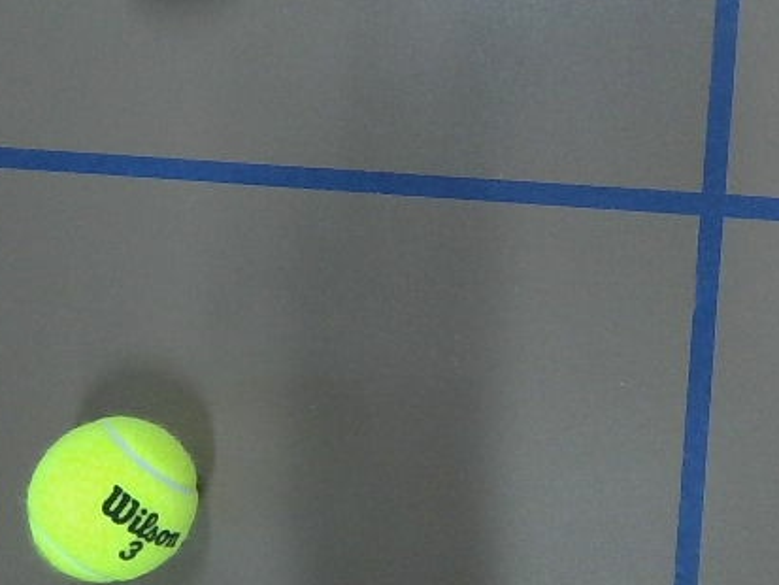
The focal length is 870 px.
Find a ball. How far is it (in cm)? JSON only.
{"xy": [112, 495], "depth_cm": 34.5}
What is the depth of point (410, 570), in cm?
39.3
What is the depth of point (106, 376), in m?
0.41
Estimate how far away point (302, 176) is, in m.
0.41
